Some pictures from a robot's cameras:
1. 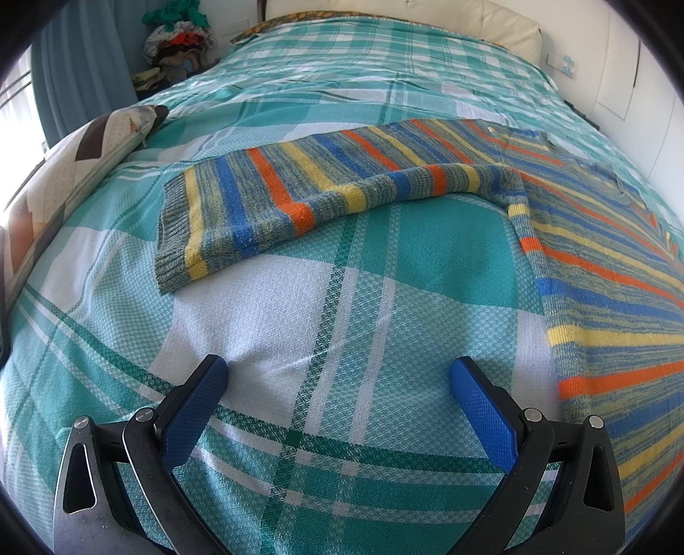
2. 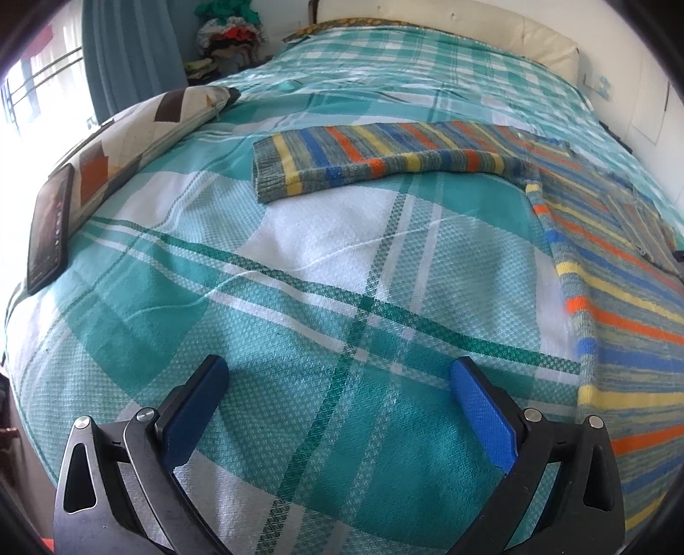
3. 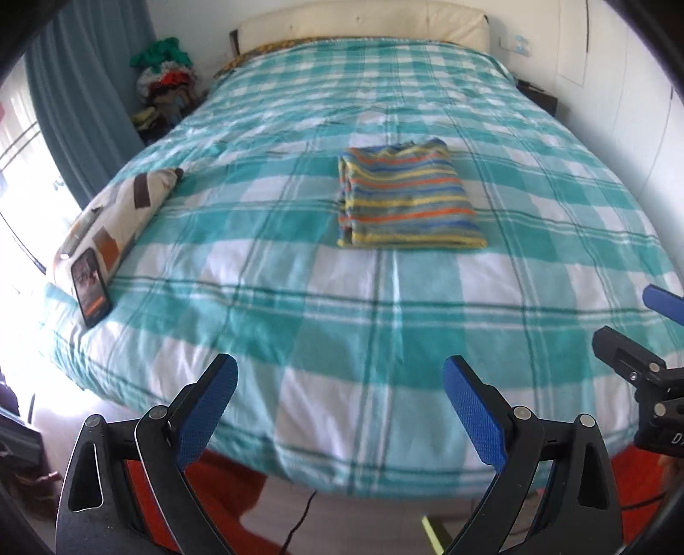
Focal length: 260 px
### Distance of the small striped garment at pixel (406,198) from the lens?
Around 350 millimetres.

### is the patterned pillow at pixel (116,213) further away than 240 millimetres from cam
yes

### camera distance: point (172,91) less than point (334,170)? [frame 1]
no

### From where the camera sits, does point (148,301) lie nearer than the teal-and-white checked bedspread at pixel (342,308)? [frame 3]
no

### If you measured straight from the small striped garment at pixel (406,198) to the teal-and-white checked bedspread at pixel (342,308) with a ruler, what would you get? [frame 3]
Approximately 186 millimetres.

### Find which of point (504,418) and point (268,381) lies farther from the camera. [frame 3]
Point (268,381).

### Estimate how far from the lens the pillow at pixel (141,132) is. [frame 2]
About 225 millimetres.

